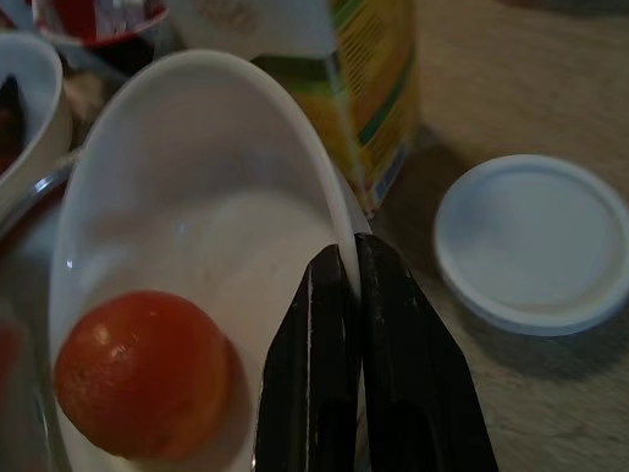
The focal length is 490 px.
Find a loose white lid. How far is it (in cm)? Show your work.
Location: (538, 243)
Edges: (538, 155), (538, 335)
Apparent size = 335 − 155 = 180 px
Actual size ≈ 7.0 cm
Distance = focal length × actual size / apparent size = 490 × 7.0 / 180 = 19.1 cm
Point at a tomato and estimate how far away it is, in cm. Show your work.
Location: (143, 374)
Edges: (75, 328), (216, 422)
Apparent size = √((216 − 75)² + (422 − 328)²) = 169 px
Actual size ≈ 5.2 cm
Distance = focal length × actual size / apparent size = 490 × 5.2 / 169 = 15.1 cm
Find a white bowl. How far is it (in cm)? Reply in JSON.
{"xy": [186, 165], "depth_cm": 16.9}
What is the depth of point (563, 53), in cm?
25.5
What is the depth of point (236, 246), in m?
0.161
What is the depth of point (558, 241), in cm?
18.3
